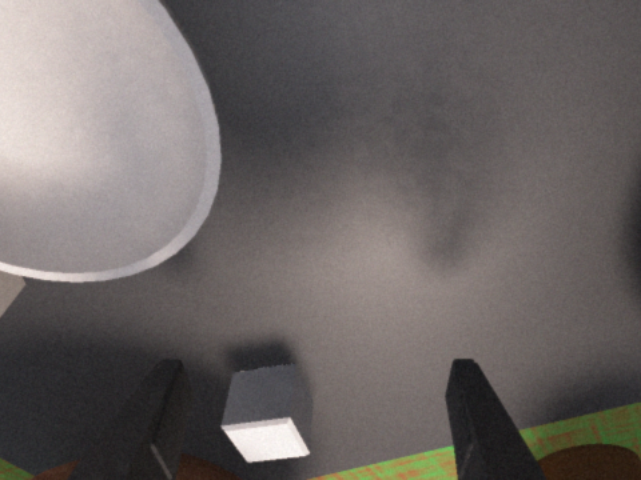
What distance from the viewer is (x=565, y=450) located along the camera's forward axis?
224 mm

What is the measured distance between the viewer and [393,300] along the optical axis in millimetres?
166

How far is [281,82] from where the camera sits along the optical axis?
119mm

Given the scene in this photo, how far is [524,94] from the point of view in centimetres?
11.8

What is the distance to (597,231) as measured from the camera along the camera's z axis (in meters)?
0.143

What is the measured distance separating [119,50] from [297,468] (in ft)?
0.696

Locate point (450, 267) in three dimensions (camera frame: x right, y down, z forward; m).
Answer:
(0.043, 0.009, 0.155)

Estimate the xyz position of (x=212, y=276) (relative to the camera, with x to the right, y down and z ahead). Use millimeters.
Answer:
(-36, 12, 163)

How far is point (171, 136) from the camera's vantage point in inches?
4.83

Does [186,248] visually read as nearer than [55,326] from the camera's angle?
Yes

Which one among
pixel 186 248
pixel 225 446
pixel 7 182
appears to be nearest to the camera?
pixel 7 182

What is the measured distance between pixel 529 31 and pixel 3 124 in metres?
0.133

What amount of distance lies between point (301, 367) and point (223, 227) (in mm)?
74

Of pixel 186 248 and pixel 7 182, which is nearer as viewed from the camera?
pixel 7 182

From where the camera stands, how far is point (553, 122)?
0.399 feet

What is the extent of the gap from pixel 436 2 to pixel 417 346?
122 millimetres

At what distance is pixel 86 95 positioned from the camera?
0.395 feet
